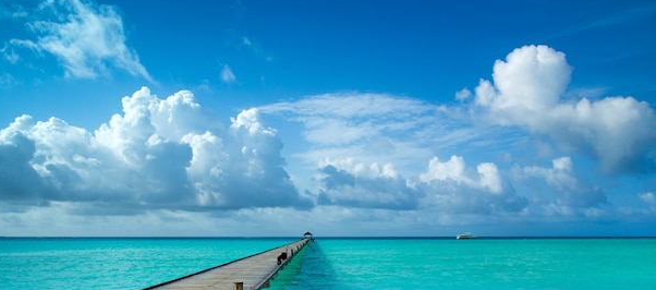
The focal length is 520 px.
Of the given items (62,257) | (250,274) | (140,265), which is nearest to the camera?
(250,274)

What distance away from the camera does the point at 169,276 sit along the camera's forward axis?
35735 mm

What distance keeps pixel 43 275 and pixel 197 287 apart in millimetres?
22098

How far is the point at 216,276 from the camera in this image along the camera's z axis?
78.0 ft

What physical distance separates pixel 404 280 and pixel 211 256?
129 ft

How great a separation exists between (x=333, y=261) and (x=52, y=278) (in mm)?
25758

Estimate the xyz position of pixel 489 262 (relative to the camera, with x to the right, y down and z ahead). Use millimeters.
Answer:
(15052, 10920, 48223)

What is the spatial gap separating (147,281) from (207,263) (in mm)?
19724

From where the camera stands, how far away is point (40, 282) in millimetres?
30755

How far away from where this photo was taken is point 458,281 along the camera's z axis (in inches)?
1214

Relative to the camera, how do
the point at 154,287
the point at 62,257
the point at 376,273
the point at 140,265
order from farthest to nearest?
the point at 62,257
the point at 140,265
the point at 376,273
the point at 154,287

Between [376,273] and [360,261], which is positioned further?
[360,261]

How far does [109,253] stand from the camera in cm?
7109

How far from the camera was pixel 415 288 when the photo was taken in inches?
1101

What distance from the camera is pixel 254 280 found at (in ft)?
74.3

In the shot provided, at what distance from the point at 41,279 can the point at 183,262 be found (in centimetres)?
2099

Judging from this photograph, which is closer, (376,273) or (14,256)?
(376,273)

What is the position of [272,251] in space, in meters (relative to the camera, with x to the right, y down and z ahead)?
(-5.56, 10.77, 52.37)

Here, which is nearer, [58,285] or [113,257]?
[58,285]

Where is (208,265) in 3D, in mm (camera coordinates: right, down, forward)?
(-10986, 11107, 47667)

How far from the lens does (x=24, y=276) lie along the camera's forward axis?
114ft

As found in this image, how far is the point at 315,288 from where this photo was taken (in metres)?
27.5

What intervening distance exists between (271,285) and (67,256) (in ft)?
143
